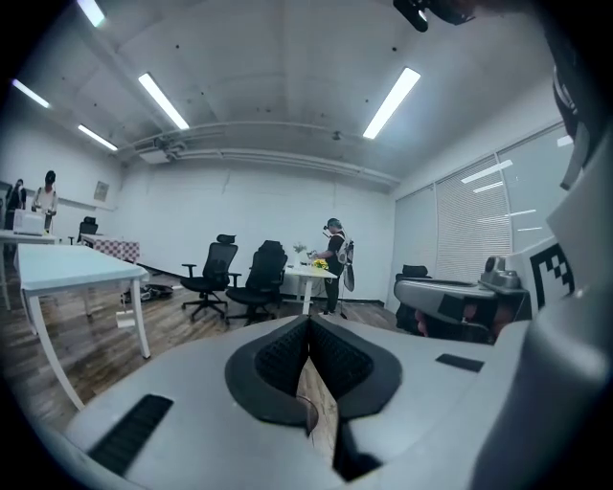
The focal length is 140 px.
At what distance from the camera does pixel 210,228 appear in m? 2.7 m
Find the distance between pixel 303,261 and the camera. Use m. 2.6 m
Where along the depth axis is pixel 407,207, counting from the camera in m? 2.5 m
